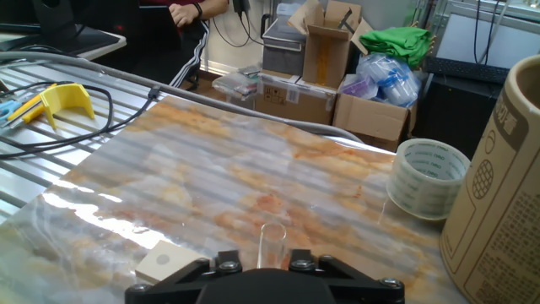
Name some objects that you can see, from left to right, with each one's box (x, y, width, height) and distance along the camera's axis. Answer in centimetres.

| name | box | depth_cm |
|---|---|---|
| yellow plastic bracket | [40, 84, 54, 45] | 61.5 |
| clear plastic bag | [213, 73, 45, 27] | 203.6 |
| cardboard box | [255, 70, 82, 55] | 180.3 |
| gray storage box | [262, 20, 44, 56] | 176.6 |
| cardboard box | [289, 0, 74, 89] | 158.2 |
| cardboard box | [333, 94, 83, 58] | 158.0 |
| clear plastic bag | [356, 53, 64, 54] | 155.2 |
| green cloth | [359, 27, 73, 41] | 158.2 |
| clear tape roll | [386, 138, 84, 82] | 46.1 |
| black keyboard | [426, 57, 84, 27] | 168.8 |

